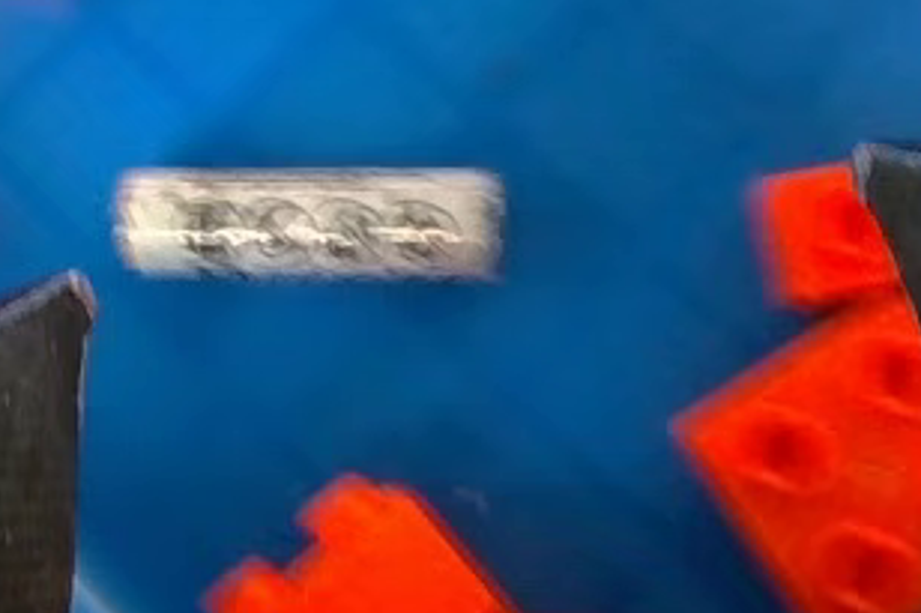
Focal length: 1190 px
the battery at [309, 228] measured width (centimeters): 1.4
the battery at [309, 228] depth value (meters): 0.143
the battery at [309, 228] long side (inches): 1.9
